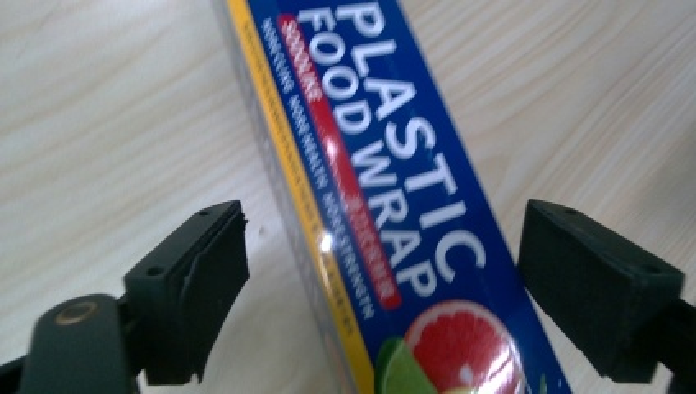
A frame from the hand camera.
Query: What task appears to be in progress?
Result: The gripper appears to be positioned to grasp a box of plastic food wrap.
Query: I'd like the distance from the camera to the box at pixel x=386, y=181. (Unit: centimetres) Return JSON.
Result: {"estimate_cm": 9.3}
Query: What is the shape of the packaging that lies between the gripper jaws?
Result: A long rectangular box
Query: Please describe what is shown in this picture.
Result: The picture shows a blue box labelled as plastic food wrap, with a yellow edge and printed fruit, lying on a light wood-grain surface between two black gripper jaws.
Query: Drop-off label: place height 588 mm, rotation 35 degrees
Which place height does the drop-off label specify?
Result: 588 mm
